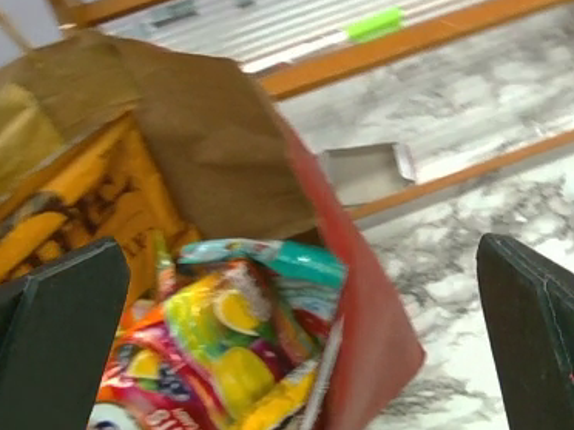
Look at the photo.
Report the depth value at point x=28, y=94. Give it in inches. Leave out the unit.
12.7

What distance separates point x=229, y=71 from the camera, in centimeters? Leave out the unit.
30.0

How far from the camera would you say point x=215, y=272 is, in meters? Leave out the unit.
0.352

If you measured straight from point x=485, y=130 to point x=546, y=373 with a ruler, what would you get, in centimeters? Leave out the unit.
45.9

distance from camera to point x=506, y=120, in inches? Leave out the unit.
20.8

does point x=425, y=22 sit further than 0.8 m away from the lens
No

